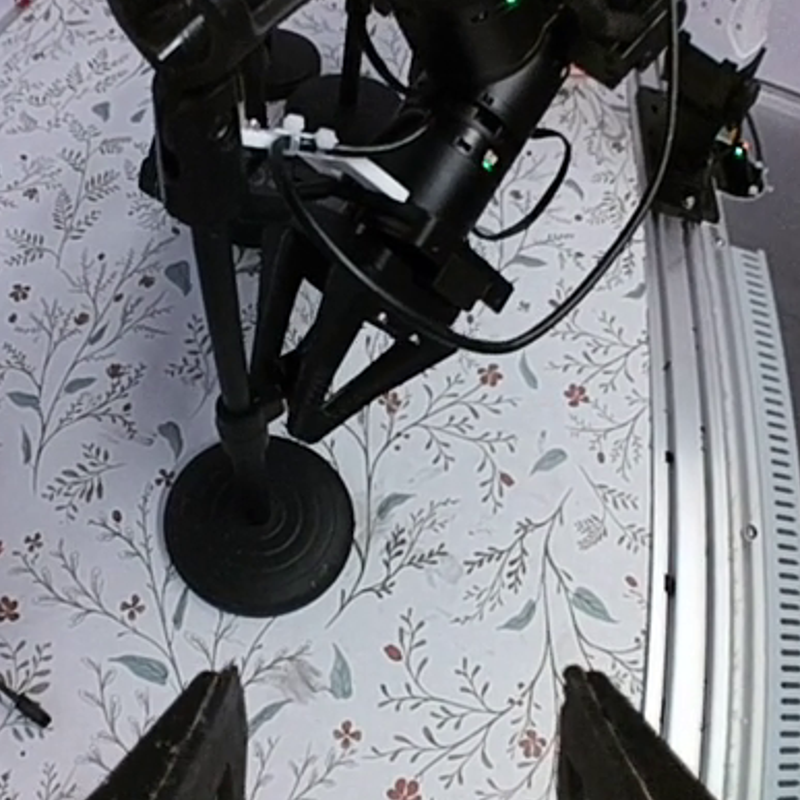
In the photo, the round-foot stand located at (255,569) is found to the left of the gripper.
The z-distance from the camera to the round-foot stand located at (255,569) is 14.7 inches.
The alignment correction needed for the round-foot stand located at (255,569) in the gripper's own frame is 3.2 inches left and 7.3 inches down.
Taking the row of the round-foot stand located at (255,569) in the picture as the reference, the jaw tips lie below it.
